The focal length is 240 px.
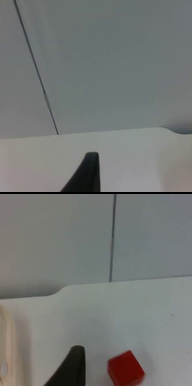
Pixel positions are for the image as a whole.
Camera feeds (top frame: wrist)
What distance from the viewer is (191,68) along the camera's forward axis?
19.20 inches

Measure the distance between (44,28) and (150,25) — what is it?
17.7 centimetres

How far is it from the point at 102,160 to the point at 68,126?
0.12 m

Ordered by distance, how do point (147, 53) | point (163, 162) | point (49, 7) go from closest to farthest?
point (49, 7) → point (147, 53) → point (163, 162)

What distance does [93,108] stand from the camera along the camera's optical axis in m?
0.56

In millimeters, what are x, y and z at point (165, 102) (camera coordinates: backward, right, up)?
(-558, 159, -15)

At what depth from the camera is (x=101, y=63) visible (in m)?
0.47

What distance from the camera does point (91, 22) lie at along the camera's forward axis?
411 mm

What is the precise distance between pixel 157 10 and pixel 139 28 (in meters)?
0.04

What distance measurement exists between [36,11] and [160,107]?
33.9 cm

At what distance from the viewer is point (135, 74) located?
1.625ft

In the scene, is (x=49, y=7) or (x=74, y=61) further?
(x=74, y=61)

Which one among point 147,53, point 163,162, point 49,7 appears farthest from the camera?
point 163,162

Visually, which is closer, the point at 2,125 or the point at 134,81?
the point at 134,81

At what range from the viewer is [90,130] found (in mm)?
624

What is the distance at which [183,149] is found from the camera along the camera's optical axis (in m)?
0.57

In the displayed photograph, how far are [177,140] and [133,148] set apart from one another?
10.8 centimetres

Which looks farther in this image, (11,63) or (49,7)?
(11,63)

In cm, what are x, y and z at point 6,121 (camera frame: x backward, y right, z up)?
(-58.8, -20.9, -6.1)

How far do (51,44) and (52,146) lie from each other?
0.889ft

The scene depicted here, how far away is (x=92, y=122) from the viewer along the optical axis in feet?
1.97

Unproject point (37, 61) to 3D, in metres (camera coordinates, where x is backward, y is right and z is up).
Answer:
(-0.465, -0.110, 0.065)

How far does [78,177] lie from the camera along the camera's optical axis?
11.9cm
